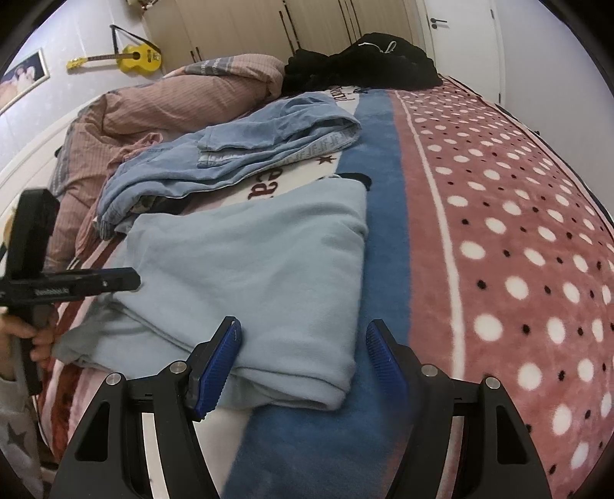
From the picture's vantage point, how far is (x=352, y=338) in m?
0.112

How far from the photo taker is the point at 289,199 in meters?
0.169

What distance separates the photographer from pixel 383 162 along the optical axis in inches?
9.70

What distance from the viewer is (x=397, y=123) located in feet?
1.060

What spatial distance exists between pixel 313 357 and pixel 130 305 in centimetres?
16.5

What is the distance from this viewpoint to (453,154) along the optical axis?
8.87 inches

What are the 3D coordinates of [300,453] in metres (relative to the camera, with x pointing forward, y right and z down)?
(0.090, -0.001, 0.096)

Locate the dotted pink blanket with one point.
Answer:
[518,230]

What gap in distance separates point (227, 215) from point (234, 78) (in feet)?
2.443

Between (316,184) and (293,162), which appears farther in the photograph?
(293,162)

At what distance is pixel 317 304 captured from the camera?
0.116 metres

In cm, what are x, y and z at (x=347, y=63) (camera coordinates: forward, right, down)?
(56.4, 15.0, -64.9)

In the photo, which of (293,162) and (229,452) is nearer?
(229,452)

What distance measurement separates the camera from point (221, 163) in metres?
0.312

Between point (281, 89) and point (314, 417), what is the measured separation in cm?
98.5

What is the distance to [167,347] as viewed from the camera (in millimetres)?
144

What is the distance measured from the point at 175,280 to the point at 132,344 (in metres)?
0.072

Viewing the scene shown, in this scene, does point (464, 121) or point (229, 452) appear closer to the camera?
point (229, 452)

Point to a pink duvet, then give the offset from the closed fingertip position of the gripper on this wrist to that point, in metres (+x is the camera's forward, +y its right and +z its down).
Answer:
[172, 99], offset (0.391, -0.400, -0.534)
